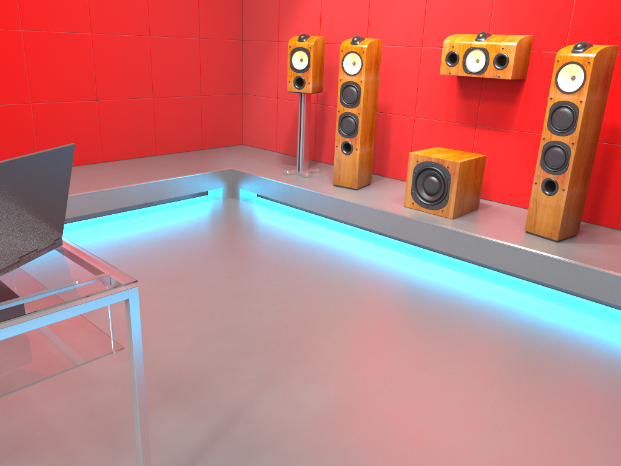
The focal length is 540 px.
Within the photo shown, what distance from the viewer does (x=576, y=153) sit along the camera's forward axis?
283cm

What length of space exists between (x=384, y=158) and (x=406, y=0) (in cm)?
116

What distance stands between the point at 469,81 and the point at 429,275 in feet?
4.81

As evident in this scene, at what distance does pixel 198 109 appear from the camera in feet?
16.4

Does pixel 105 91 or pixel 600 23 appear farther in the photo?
pixel 105 91

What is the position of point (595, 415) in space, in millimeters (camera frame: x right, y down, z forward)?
(1036, 664, 1954)

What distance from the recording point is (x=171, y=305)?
263 cm

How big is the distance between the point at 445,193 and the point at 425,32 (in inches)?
51.3

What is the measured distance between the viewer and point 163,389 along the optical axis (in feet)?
6.56

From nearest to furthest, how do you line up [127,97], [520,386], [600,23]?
[520,386] → [600,23] → [127,97]

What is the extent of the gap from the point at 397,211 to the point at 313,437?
192 centimetres

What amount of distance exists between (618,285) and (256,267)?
73.7 inches

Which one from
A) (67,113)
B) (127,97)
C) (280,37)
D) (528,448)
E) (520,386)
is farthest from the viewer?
(280,37)

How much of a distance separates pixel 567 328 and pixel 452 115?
1.82 m

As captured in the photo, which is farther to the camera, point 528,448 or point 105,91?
point 105,91

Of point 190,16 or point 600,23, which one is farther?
point 190,16

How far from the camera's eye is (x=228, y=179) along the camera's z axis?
14.5 feet

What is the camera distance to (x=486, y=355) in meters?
2.32

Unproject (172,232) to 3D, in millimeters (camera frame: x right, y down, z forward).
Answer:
(-935, -6, 3644)

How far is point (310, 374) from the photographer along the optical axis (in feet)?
6.99

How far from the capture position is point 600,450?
5.84ft

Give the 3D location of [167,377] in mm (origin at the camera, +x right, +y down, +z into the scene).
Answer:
(-550, 557, 2070)

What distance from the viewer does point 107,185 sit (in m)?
3.75
